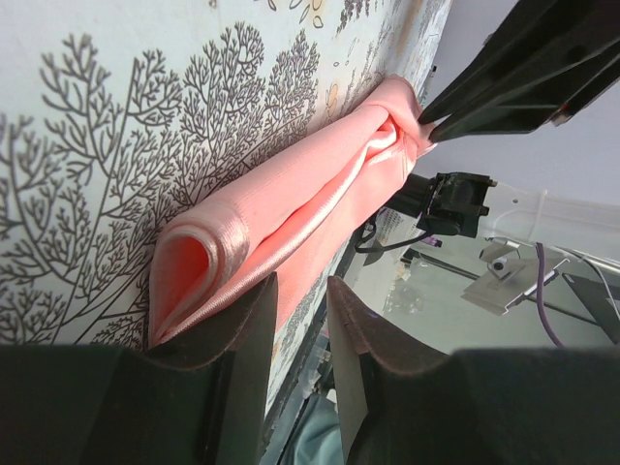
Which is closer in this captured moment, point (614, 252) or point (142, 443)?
point (142, 443)

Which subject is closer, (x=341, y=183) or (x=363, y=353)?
(x=363, y=353)

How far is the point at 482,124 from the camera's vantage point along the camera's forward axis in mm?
240

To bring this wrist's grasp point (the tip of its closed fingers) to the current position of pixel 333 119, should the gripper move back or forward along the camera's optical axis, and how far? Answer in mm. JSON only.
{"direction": "forward", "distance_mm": 25}

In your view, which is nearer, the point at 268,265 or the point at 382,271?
the point at 268,265

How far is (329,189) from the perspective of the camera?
6.02 inches

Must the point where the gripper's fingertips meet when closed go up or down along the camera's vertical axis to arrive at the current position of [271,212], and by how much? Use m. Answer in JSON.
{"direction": "up", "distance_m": 0.025}

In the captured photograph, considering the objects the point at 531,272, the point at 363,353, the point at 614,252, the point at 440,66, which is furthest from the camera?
the point at 531,272

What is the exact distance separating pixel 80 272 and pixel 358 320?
62mm

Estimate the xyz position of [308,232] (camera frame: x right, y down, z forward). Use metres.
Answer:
(0.002, -0.001, 0.141)

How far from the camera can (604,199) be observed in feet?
2.347

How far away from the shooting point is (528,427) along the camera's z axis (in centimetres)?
3.0

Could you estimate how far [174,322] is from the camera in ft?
0.295

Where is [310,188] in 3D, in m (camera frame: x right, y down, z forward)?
(0.003, -0.017, 0.134)

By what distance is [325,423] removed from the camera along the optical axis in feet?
3.381

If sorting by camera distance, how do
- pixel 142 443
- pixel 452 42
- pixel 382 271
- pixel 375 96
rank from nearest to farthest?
pixel 142 443 < pixel 375 96 < pixel 452 42 < pixel 382 271

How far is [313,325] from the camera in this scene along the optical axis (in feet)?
1.369

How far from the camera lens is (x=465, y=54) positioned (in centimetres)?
65.9

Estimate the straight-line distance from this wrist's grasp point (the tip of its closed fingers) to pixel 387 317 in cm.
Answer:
292.8

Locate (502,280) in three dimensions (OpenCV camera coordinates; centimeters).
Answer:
(56.4, 12.6, 106.5)

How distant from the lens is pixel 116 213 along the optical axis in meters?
0.064

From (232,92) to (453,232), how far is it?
49.8 centimetres

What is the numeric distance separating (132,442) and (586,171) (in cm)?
86.5

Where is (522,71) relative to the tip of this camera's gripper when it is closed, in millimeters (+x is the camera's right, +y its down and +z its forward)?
(122, -108, 55)

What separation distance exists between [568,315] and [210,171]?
140.86 inches

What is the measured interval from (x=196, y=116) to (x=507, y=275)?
3.828ft

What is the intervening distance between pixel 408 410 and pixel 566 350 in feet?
0.058
